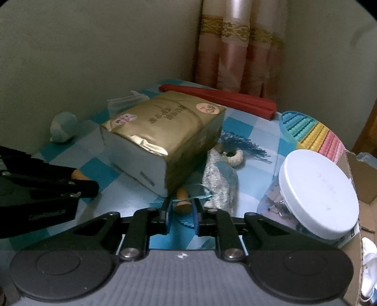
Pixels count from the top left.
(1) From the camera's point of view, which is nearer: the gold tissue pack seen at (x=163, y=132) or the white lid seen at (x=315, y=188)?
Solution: white lid
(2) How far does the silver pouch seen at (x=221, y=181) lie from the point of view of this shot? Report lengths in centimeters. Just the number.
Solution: 16.6
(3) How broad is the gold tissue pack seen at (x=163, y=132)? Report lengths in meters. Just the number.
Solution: 0.105
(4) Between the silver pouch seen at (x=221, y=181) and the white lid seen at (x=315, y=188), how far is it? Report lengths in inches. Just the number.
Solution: 3.5
